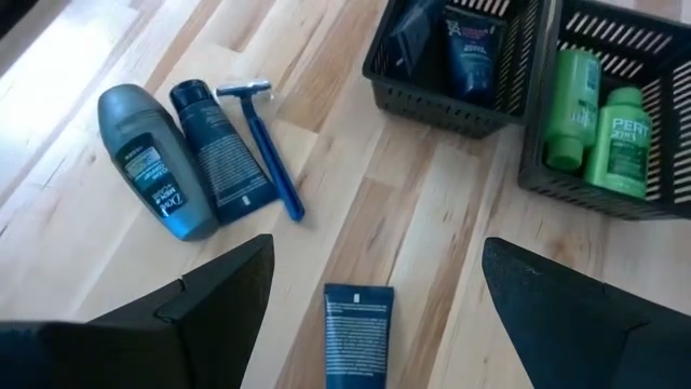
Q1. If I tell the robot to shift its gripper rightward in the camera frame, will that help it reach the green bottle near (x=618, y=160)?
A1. yes

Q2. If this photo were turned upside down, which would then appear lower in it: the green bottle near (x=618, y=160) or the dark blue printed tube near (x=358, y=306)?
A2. the green bottle

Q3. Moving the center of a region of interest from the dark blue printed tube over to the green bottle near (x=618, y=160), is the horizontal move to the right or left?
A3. right

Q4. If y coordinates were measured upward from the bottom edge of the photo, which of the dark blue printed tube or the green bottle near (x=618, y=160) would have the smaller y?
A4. the dark blue printed tube

